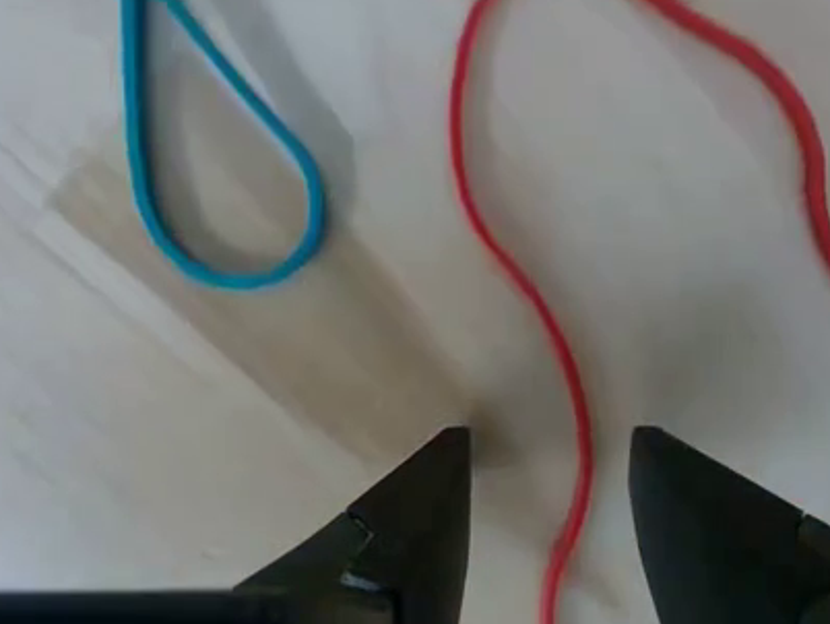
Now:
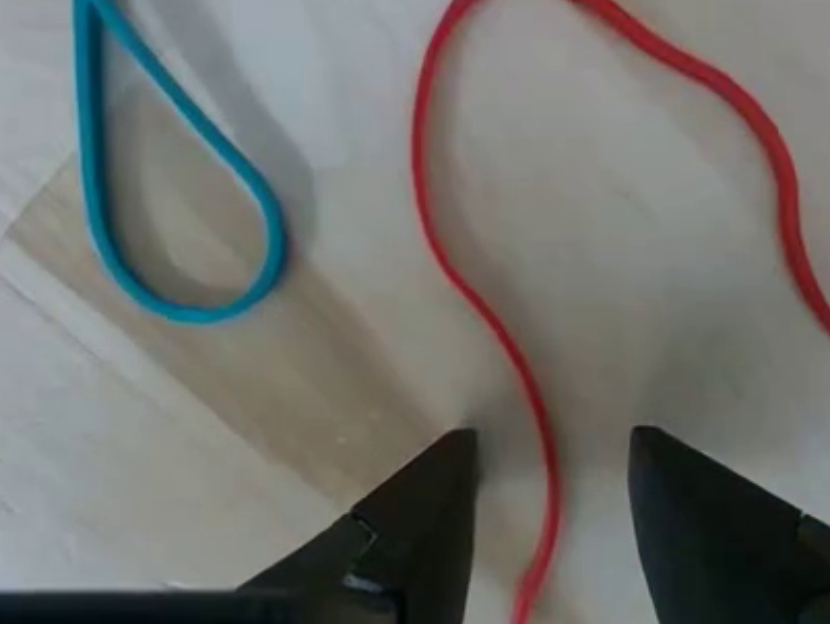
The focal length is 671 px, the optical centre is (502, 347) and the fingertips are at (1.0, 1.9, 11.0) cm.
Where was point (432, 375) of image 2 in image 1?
[466, 343]
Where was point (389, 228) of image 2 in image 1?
[427, 197]
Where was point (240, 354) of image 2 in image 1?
[279, 321]
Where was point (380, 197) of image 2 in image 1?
[418, 169]
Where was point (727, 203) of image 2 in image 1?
[756, 177]
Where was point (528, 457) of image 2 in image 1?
[558, 428]
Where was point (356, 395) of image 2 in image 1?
[390, 363]
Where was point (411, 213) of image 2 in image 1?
[448, 186]
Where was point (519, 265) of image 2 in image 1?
[553, 236]
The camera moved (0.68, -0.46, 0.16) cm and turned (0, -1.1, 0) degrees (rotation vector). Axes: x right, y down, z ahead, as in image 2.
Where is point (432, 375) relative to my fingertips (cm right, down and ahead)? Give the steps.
In image 1: (466, 343)
Lens distortion: small
Corrected for the turn = (466, 343) rotated by (0, 1.1, 0) degrees = (479, 343)
Parallax in x = 479 − 432 = 47 px
Pixels from centre = 479 − 502 = -23 px
Depth = (focal length × move right − pixels from centre × move ahead) / parallax = (671 × 0.68 − (-23) × 0.16) / 47 = (456.28 − (-3.68)) / 47 = 459.96 / 47 = 9.8 cm
Right of the camera = (x − centre x) × depth / focal length = (432 − 502) × 9.8 / 671 = -1.0 cm
Down from the camera = (y − centre y) × depth / focal length = (375 − 347) × 9.8 / 671 = 0.4 cm
Offset = (right, down, depth) − fingertips = (-1.0, 0.4, 9.8) − (1.0, 1.9, 11.0) = (-2.0, -1.5, -1.2) cm
If I closed now, would that point be between the fingertips? no
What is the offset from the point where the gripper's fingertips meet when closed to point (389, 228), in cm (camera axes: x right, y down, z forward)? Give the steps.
In image 1: (427, 197)
Lens distortion: small
Corrected for the turn = (427, 197) rotated by (0, 1.1, 0) degrees = (440, 197)
Parallax in x = 440 − 389 = 51 px
Pixels from centre = 440 − 502 = -62 px
Depth = (focal length × move right − pixels from centre × move ahead) / parallax = (671 × 0.68 − (-62) × 0.16) / 51 = (456.28 − (-9.92)) / 51 = 466.2 / 51 = 9.1 cm
Right of the camera = (x − centre x) × depth / focal length = (389 − 502) × 9.1 / 671 = -1.5 cm
Down from the camera = (y − centre y) × depth / focal length = (228 − 347) × 9.1 / 671 = -1.6 cm
Offset = (right, down, depth) − fingertips = (-1.5, -1.6, 9.1) − (1.0, 1.9, 11.0) = (-2.5, -3.5, -1.9) cm
If I closed now, would that point be between the fingertips? no
